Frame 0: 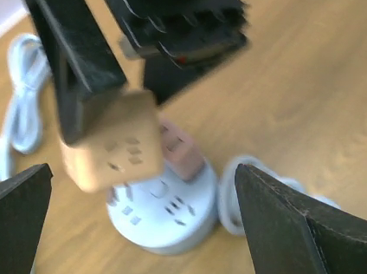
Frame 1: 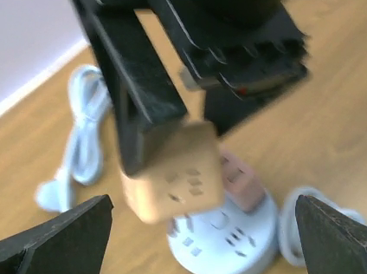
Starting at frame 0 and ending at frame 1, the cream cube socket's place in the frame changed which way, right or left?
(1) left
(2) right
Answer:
2
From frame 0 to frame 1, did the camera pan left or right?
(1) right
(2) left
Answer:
2
